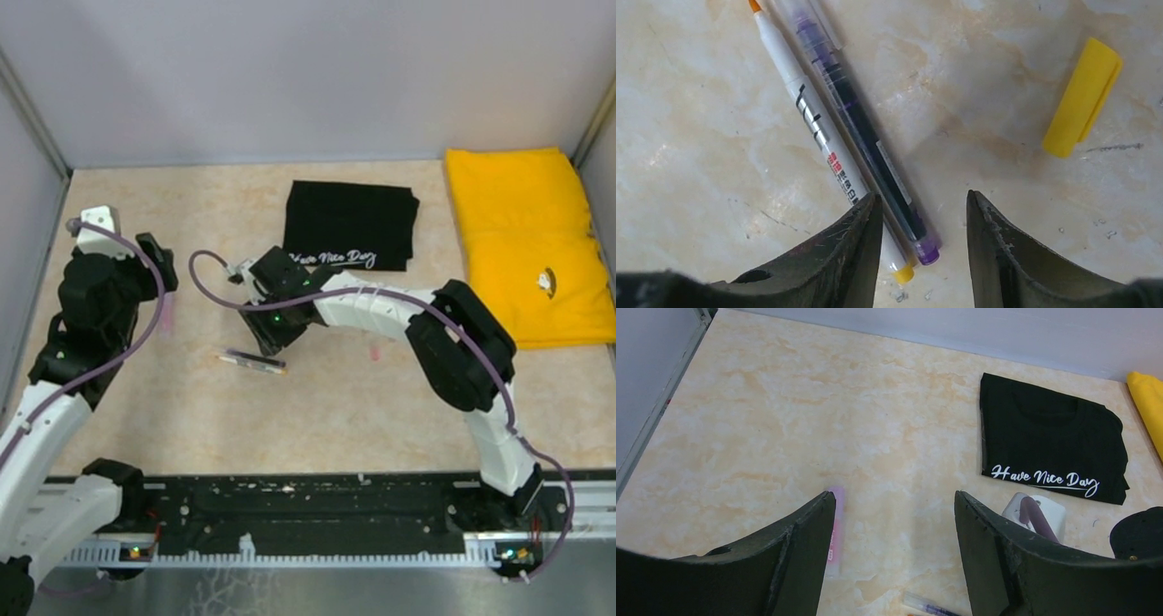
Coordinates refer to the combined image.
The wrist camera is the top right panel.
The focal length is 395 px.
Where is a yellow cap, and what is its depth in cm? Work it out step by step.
Position in the image: (1083, 97)
Opposite edges: (1058, 156), (1108, 45)
Apparent size = √((1108 − 1058)² + (156 − 45)²) = 122 px
Actual size ≈ 4.1 cm
Distance = focal length × actual size / apparent size = 395 × 4.1 / 122 = 13.3 cm
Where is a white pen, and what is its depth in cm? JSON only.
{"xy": [813, 119], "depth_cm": 16.0}
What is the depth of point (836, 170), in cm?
16.4
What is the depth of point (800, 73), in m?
0.158
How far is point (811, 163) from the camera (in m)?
0.178
